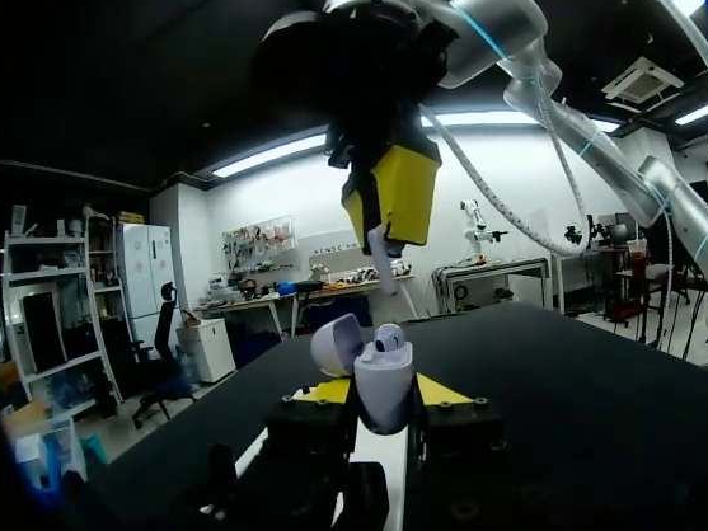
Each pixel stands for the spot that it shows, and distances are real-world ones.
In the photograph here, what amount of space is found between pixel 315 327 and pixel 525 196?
2.927 m

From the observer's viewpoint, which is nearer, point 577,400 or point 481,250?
point 577,400

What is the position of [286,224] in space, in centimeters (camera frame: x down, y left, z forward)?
(-52.9, 87.1, 335.1)

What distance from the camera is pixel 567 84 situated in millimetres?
2185

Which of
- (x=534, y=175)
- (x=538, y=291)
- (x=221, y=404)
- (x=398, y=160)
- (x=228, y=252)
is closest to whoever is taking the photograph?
(x=398, y=160)

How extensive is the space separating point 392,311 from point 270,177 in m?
2.428

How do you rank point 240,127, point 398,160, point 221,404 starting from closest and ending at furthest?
point 398,160 < point 221,404 < point 240,127

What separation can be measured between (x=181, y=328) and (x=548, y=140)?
16.457 ft

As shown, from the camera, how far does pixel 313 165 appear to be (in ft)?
11.000

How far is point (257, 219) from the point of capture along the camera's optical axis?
136.97 inches

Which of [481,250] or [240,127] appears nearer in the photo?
[481,250]

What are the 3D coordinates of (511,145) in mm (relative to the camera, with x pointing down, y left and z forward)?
(-1598, -1979, 2782)

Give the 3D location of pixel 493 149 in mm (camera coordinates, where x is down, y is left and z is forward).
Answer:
(-1506, -1717, 2832)

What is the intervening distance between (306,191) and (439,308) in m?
2.168

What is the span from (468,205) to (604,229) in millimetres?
1787

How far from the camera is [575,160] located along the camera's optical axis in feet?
8.376

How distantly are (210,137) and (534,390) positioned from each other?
13.902ft

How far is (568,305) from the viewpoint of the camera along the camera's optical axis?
2.583 m

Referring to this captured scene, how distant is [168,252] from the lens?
2.943 meters

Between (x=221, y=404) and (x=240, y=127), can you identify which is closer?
(x=221, y=404)

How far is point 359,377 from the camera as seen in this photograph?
102mm

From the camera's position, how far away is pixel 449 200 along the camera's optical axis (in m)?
2.938

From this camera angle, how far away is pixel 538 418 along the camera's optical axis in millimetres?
180
